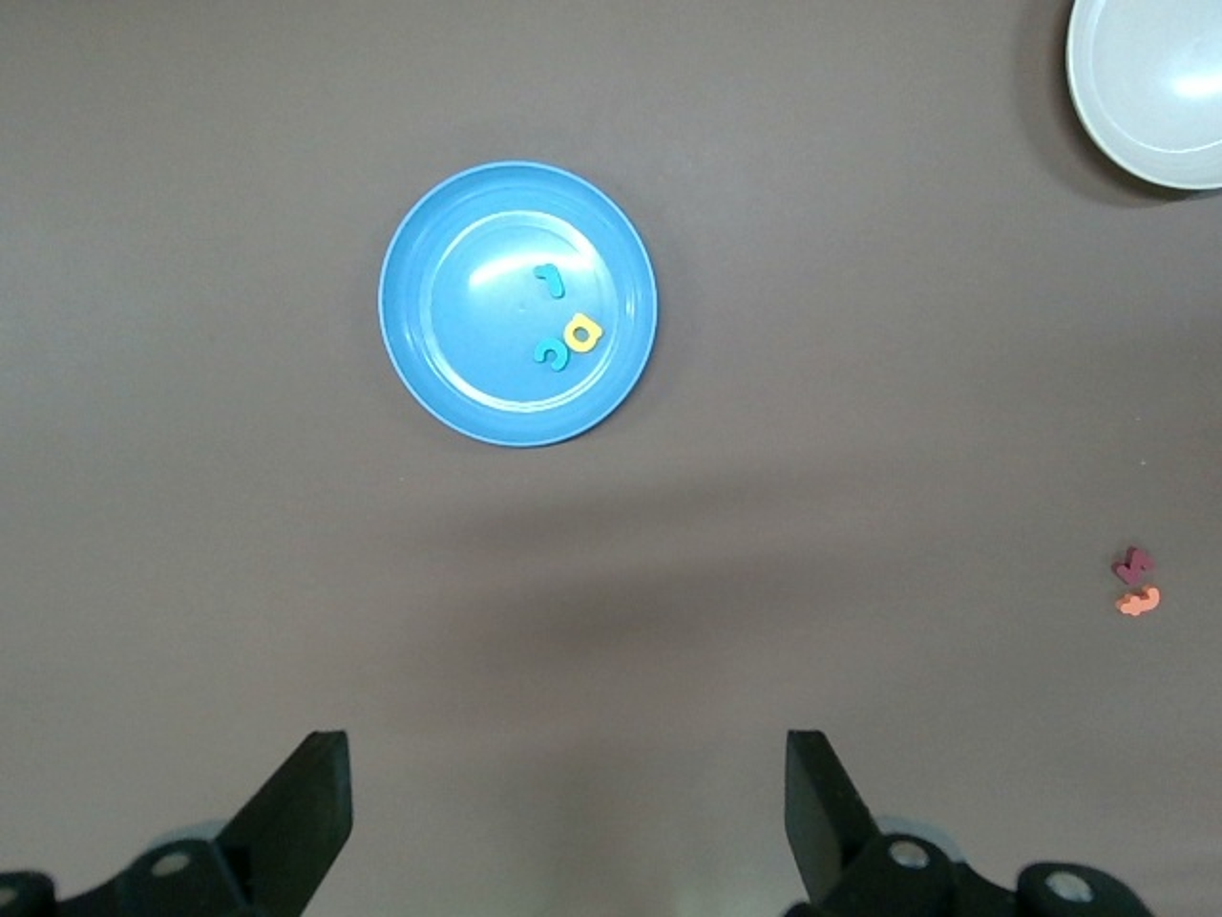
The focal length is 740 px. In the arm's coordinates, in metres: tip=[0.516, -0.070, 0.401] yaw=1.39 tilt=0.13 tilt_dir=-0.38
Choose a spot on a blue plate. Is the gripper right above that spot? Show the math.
Blue plate: at (520, 291)
Where the gripper would land: (617, 431)
Error right in the image ≈ -0.069 m
Error up in the image ≈ 0.105 m
Image right, in the arm's axes = (cos(yaw), sin(yaw)) = (cos(1.39), sin(1.39)) = (0.180, 0.984)
Image up, in the arm's axes = (-sin(yaw), cos(yaw)) = (-0.984, 0.180)
Move = error right × image right + error up × image up = -0.069 × (0.180, 0.984) + 0.105 × (-0.984, 0.180) = (-0.116, -0.049) m
New position = tip + move = (0.516, -0.070) + (-0.116, -0.049) = (0.400, -0.119) m
Length of the move = √((-0.116)² + (-0.049)²) = 0.126 m
Lined up (within 0.02 m)? 0.126 ≥ 0.02, so no
